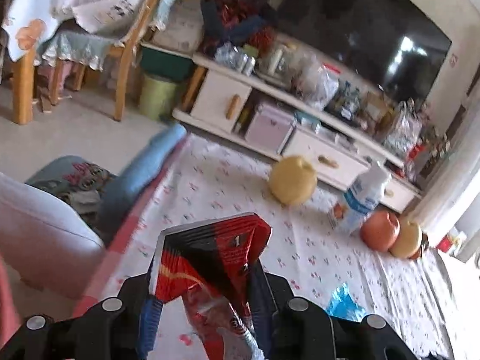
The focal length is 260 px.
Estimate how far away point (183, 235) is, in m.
0.104
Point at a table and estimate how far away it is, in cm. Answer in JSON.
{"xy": [317, 264], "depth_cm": 33.2}
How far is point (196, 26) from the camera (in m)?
1.248
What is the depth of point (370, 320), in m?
0.065
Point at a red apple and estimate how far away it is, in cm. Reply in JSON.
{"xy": [380, 230], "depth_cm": 39.2}
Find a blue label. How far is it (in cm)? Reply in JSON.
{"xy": [359, 200], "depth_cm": 37.9}
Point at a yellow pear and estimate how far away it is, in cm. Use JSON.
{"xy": [293, 180], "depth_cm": 38.8}
